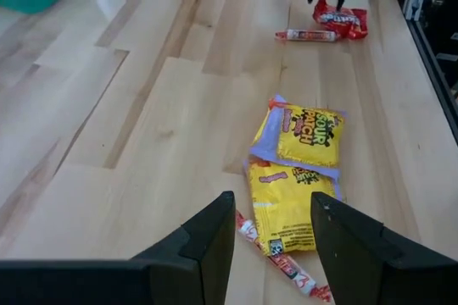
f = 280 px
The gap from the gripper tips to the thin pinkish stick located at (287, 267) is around 10 centimeters.
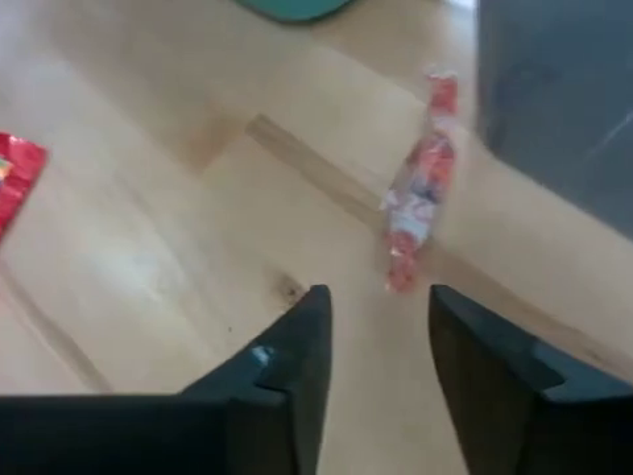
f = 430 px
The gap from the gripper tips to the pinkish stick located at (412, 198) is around 6 centimeters.
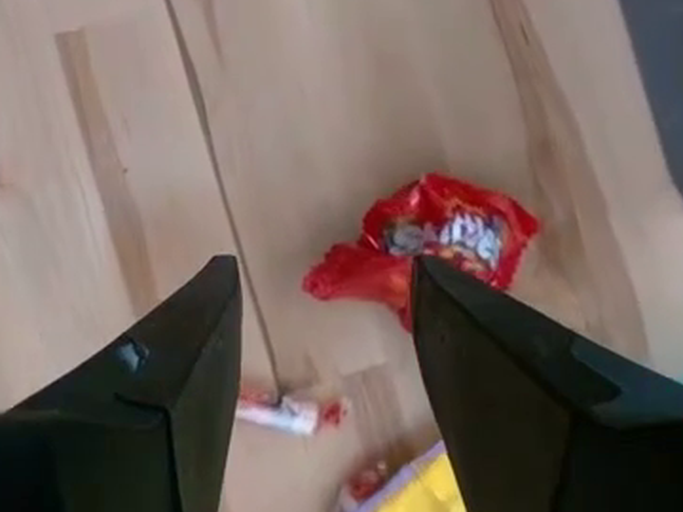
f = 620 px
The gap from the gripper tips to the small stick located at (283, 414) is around 14 centimeters.
